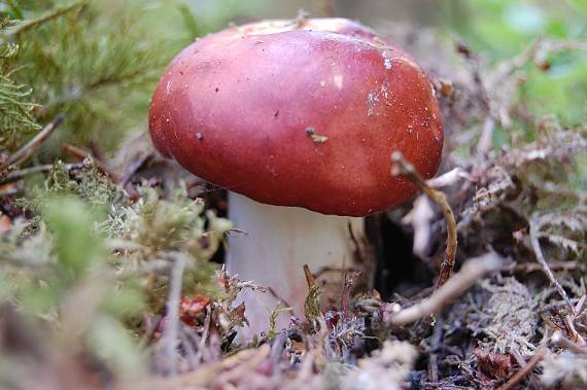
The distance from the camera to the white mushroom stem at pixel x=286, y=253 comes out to 9 in.
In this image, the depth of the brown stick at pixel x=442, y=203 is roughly 7 in.
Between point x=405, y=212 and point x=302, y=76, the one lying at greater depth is point x=405, y=212.
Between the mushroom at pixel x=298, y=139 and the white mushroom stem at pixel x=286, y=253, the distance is 2 in.
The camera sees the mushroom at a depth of 8 in.
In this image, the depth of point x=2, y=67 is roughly 9 in.
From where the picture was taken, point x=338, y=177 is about 8 in away.
